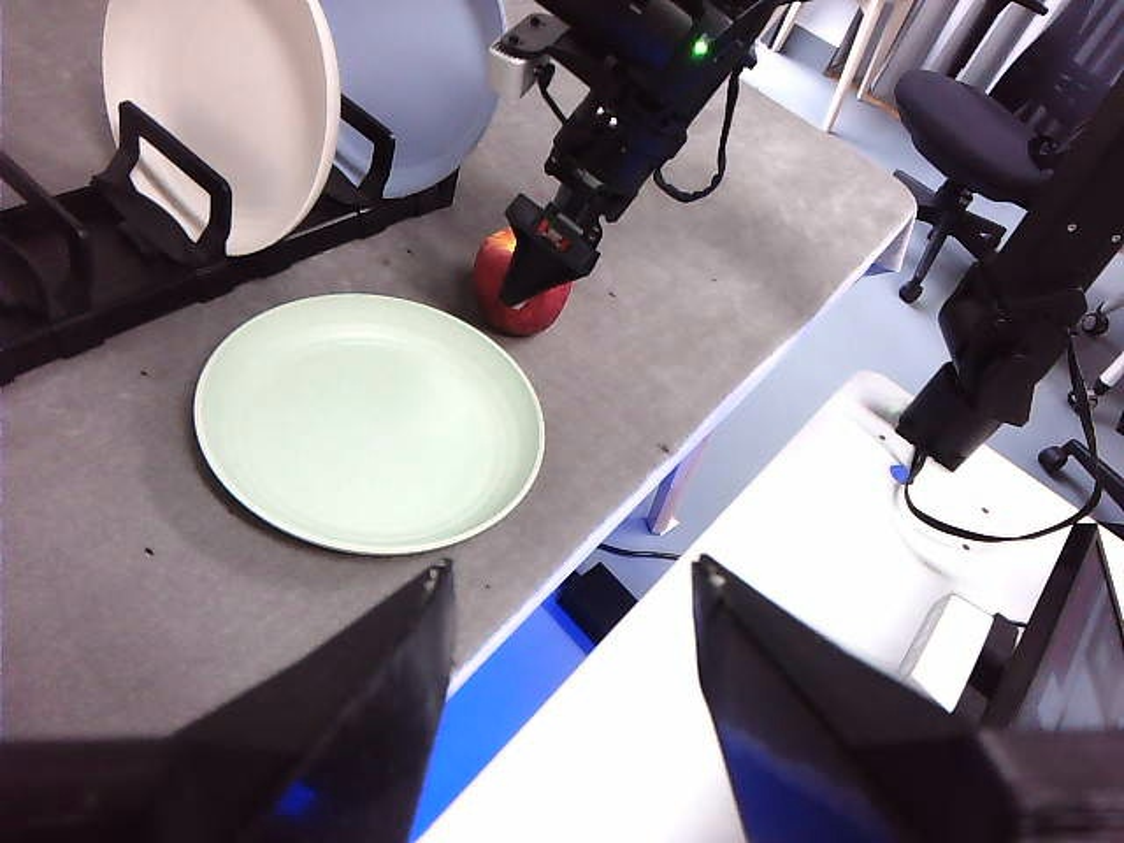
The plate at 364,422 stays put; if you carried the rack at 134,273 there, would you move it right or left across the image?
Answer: Right.
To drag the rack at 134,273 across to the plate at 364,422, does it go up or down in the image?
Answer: Down.
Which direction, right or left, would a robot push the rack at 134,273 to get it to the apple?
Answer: Right.
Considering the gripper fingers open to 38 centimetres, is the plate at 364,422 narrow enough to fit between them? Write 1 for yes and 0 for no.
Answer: 1
